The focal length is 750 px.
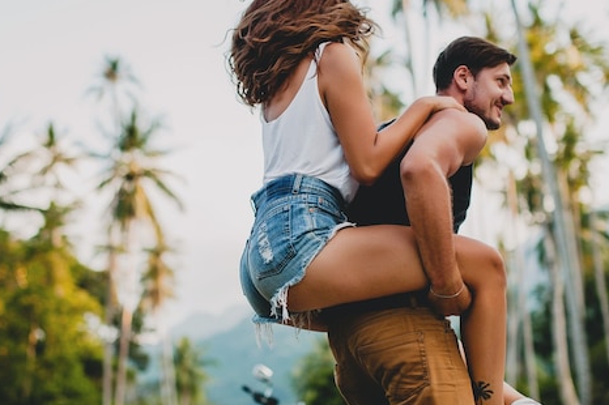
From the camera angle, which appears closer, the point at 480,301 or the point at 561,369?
the point at 480,301

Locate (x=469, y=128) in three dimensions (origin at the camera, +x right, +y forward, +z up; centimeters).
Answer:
(38, 176, 17)

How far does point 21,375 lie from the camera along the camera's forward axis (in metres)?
29.0

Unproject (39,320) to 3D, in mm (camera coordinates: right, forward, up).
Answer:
(-11363, 31717, -5079)

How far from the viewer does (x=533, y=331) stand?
4245cm

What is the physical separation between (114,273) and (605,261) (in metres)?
28.9

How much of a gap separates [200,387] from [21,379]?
34038 mm

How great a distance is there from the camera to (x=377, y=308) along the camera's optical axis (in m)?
1.72

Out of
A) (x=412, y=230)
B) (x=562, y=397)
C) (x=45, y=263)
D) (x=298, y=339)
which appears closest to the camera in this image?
(x=412, y=230)

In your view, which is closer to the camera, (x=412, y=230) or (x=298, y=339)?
(x=412, y=230)

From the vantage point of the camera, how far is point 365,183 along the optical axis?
176cm

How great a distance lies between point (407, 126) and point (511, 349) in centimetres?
3304

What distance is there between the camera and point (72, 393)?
29.5 meters

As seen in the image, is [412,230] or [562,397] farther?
[562,397]

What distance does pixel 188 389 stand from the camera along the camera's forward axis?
61277mm

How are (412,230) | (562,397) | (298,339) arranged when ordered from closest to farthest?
(412,230)
(298,339)
(562,397)

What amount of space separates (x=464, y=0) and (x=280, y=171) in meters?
25.8

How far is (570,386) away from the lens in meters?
23.3

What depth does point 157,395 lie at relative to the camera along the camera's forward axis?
65165 millimetres

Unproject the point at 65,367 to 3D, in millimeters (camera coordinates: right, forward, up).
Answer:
(-10261, 31814, -7115)

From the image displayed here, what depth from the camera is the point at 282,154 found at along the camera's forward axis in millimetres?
1833

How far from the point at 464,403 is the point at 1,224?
38345 millimetres

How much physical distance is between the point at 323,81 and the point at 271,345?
28.2 inches
